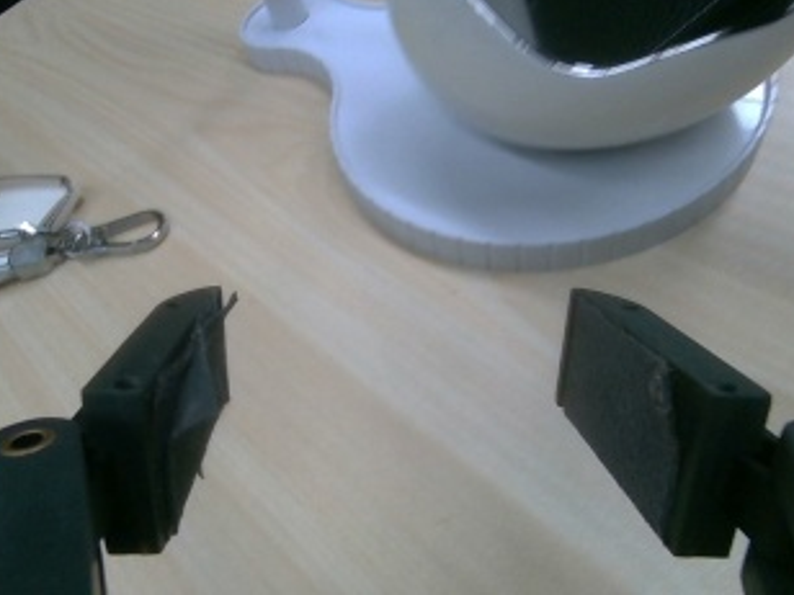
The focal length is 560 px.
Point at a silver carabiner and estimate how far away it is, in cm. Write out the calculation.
Position in the image: (83, 240)
Edges: (52, 245), (170, 227)
Span in pixels = sqrt((170 - 52)^2 + (245 - 227)^2) = 119 px
Actual span ≈ 5.8 cm
Distance = focal length * actual span / span in pixels = 560 * 5.8 / 119 = 27.3 cm
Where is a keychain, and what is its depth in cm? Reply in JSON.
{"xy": [6, 225], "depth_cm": 27.1}
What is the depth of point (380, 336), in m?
0.202
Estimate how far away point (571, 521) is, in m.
0.155
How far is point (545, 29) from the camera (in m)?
0.151
